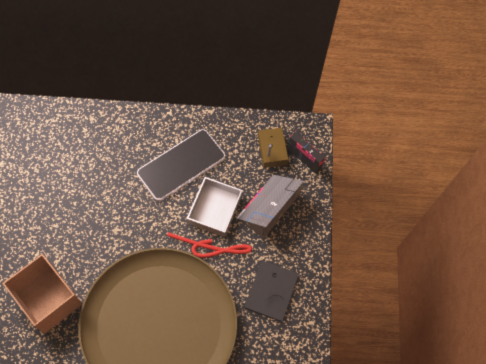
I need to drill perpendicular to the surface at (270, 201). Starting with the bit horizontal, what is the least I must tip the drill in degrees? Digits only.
46
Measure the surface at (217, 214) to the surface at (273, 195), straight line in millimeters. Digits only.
100
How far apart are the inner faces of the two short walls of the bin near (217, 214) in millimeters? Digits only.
76
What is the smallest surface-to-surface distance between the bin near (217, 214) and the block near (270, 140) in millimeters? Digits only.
64
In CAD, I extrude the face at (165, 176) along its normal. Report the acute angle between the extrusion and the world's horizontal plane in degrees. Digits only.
90
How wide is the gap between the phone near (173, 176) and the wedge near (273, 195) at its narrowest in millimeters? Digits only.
84
